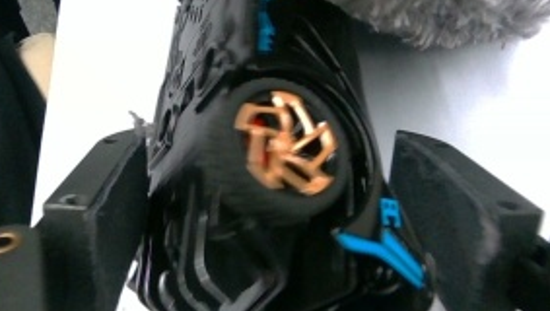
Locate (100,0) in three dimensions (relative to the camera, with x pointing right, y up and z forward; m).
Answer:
(-0.072, 0.064, 0.164)

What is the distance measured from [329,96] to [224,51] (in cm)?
2.2

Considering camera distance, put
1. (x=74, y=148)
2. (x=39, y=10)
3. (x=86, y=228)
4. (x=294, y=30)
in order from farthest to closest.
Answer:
(x=39, y=10)
(x=74, y=148)
(x=294, y=30)
(x=86, y=228)

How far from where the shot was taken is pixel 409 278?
69 mm

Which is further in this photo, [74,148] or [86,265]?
[74,148]

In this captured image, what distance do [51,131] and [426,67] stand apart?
5.16 inches

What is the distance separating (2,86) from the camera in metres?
0.230

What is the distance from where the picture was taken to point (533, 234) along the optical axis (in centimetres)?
6.7

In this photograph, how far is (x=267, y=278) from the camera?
6.9 centimetres

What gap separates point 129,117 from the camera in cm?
14.2

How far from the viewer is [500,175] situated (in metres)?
0.131

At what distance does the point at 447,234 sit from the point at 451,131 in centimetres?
6.9

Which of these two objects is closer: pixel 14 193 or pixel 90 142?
pixel 90 142

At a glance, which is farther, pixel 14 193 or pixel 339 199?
pixel 14 193

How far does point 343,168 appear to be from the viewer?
7.2cm

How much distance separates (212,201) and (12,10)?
1.508 feet

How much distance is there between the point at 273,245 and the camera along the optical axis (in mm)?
68

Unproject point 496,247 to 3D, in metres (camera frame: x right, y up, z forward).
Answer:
(0.032, -0.013, 0.066)

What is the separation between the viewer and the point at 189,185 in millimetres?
74

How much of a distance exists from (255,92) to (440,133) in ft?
0.274

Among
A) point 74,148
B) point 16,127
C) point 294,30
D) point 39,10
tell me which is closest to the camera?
point 294,30

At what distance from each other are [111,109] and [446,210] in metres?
0.113

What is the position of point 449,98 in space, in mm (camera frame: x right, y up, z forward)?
(55, 19, 141)
